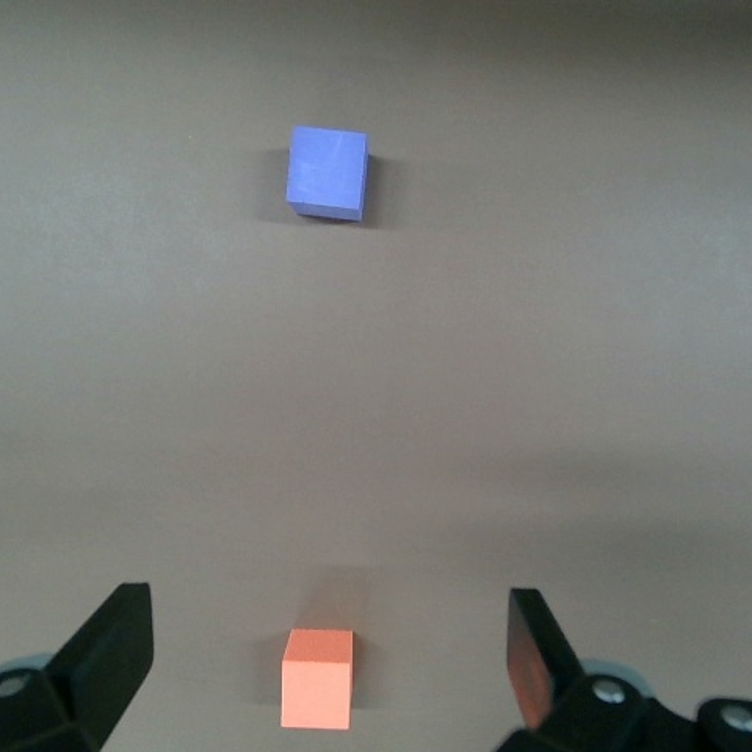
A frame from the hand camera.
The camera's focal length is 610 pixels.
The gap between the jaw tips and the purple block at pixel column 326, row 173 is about 0.39 m.
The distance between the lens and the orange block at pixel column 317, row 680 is 0.53 m.
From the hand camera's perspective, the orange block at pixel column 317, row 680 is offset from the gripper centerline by 0.25 m down.
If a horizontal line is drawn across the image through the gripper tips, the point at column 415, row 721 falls below it.
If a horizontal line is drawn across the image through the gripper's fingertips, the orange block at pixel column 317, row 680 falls below it.
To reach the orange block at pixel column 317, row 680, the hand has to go left.
